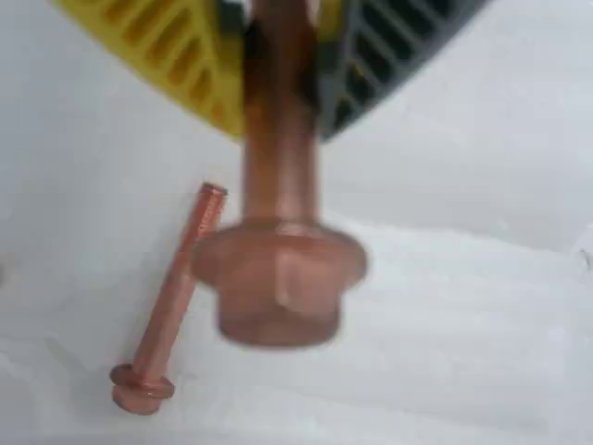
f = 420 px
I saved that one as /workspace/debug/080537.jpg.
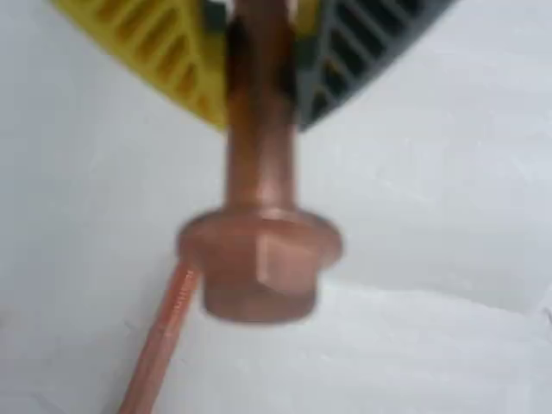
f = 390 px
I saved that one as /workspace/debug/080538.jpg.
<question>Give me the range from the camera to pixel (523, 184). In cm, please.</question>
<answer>26.1 cm</answer>
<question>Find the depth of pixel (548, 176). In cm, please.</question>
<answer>26.1 cm</answer>
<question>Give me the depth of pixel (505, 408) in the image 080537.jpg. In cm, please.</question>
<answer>24.2 cm</answer>
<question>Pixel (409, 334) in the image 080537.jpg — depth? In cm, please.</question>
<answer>25.5 cm</answer>
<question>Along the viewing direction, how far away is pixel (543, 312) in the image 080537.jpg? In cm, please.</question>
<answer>25.2 cm</answer>
